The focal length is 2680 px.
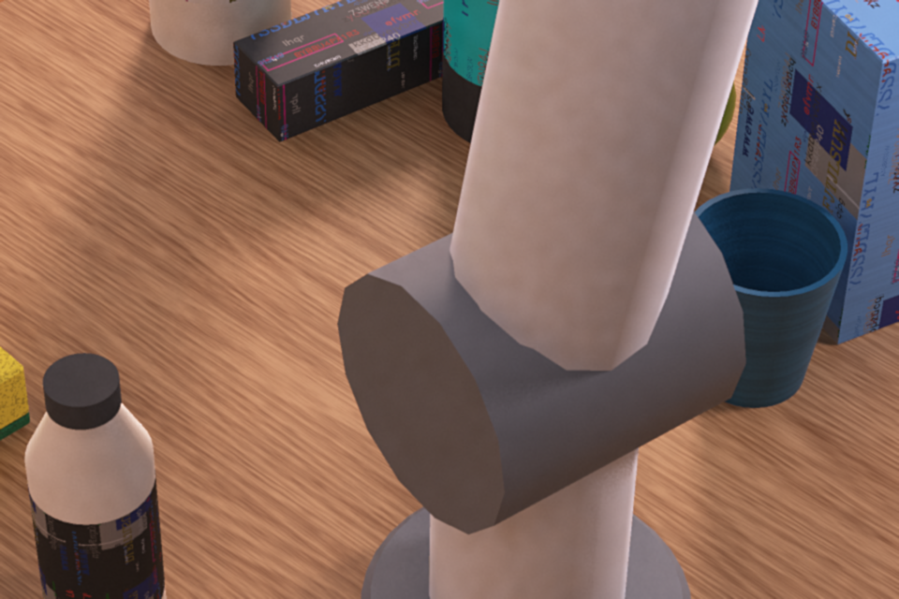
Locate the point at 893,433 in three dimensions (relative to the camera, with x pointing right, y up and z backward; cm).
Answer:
(20.4, -6.2, -123.2)

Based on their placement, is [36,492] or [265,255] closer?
[36,492]

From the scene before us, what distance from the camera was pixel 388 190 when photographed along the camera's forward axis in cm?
135.2

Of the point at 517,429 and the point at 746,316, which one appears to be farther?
the point at 746,316

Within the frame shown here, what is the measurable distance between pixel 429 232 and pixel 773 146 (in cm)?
17.8

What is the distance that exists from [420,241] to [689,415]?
1.105 feet

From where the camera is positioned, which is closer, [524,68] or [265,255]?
[524,68]

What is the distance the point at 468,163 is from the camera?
36.88 inches

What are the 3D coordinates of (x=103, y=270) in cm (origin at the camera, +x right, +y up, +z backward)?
(-16.8, 1.4, -130.4)

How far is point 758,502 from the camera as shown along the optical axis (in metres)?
1.200

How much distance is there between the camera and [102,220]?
1332 millimetres

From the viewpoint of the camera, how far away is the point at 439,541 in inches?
41.85

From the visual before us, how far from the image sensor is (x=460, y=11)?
4.363 feet

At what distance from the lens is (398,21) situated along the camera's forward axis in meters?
1.392

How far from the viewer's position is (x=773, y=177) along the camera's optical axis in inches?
50.38

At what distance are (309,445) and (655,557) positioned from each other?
0.182 metres

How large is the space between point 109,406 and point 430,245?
0.154 metres
